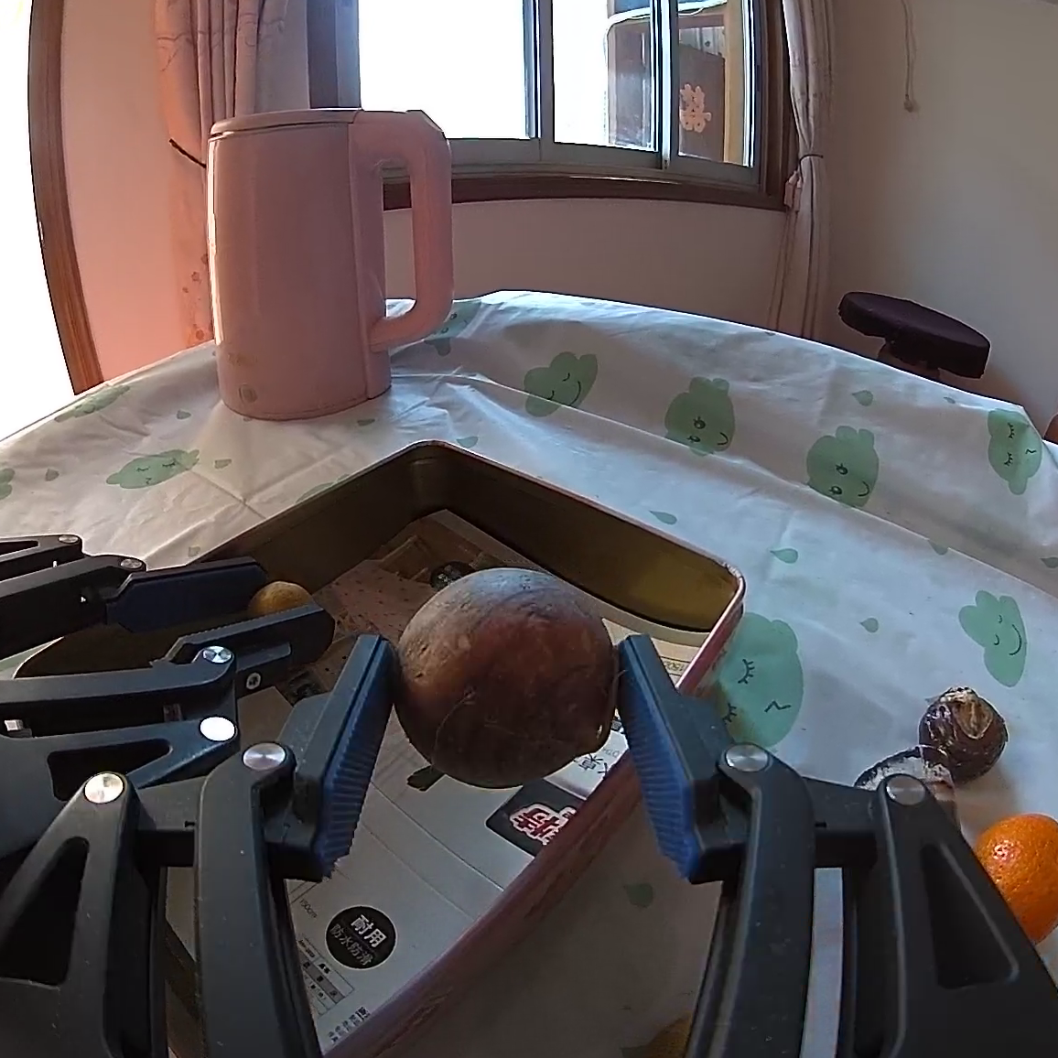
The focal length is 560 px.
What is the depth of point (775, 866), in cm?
5.1
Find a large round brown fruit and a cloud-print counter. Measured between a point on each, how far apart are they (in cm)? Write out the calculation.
Large round brown fruit: pixel (508, 677), depth ≈ 10.0 cm
Cloud-print counter: pixel (860, 531), depth ≈ 25.2 cm
Gap in the image plane ≈ 18.9 cm
Depth gap = 25.2 - 10.0 = 15.2 cm
Straight-line distance = √(gap in the image plane² + depth gap²) = √(18.9² + 15.2²) = 24.3 cm
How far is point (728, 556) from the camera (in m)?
0.241
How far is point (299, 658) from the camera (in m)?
0.154
